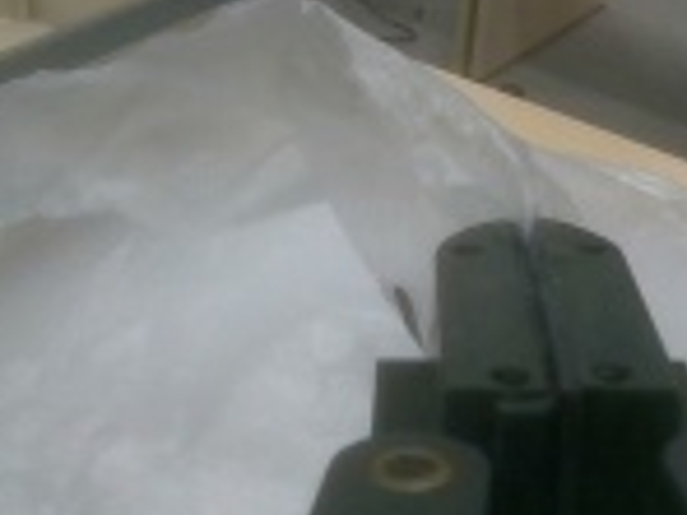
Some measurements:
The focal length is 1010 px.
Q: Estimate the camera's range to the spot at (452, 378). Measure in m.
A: Somewhere near 0.083 metres.
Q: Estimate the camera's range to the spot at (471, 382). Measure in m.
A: Somewhere near 0.082 metres.
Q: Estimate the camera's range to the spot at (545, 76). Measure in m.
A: Somewhere near 2.043 metres.
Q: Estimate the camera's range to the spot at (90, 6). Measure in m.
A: Somewhere near 0.535 metres.
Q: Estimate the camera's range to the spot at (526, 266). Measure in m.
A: Somewhere near 0.109 metres.
